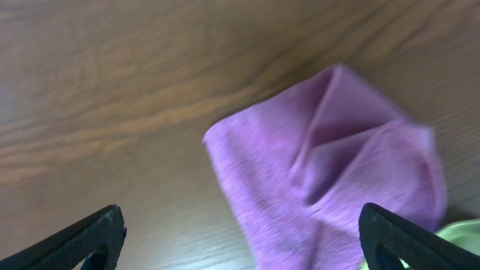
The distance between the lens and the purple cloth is 24.1 cm.
